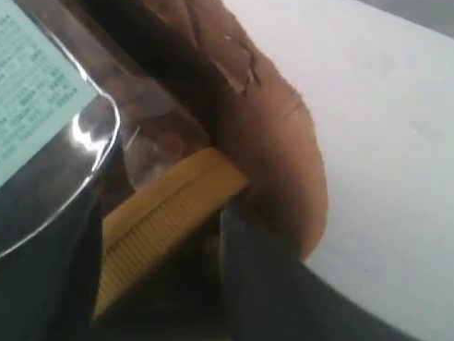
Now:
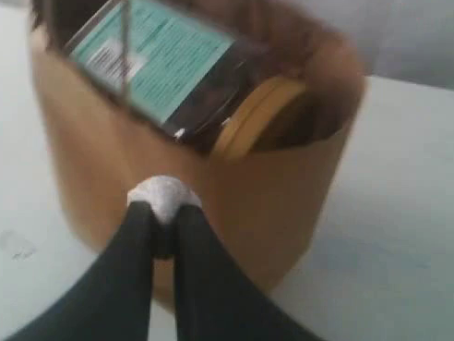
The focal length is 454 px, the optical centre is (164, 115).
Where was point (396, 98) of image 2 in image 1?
[374, 58]
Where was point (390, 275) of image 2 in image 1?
hidden
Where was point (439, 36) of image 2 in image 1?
out of view
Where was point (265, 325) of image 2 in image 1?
on the gripper
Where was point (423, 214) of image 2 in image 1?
[364, 222]
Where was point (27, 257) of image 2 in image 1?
out of view
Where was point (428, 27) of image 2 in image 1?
out of view
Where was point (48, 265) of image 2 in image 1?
out of view
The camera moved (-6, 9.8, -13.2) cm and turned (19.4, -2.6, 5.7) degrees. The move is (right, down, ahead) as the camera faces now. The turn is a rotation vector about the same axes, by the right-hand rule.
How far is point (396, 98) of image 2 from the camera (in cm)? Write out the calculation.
Same point in image 1: (374, 58)
Lens distortion: small
With the camera's turn undone = (374, 58) rotated by (-19.4, 2.6, -5.7) degrees = (402, 191)
Parallax in y = 191 - 98 = 93 px
Pixels from centre = 191 - 115 = 76 px
Depth = (focal length * move down - pixels from centre * move ahead) / parallax = (454 * 9.8 - 76 * (-13.2)) / 93 = (4449.2 - (-1003.2)) / 93 = 5452.4 / 93 = 58.6 cm
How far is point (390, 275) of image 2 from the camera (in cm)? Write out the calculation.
Same point in image 1: hidden, so can't triangulate
Estimated depth: about 43.1 cm
